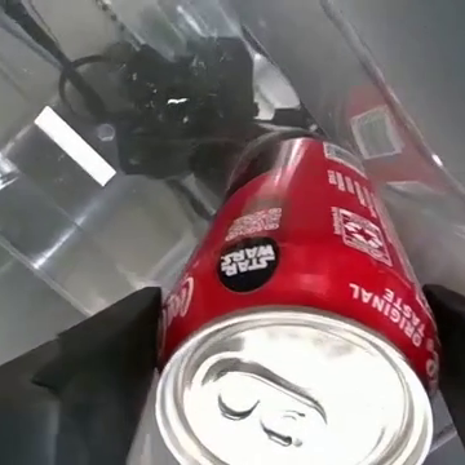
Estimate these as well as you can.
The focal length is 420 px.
Is the silver can @ (289, 389) more than 2 inches from the gripper's fingertips in a straight line? True or false?
Answer: False.
Is the red soda can @ (299, 337) outside the sphere of radius 0.49 inches centered on the gripper fingertips? True or false?
Answer: True.
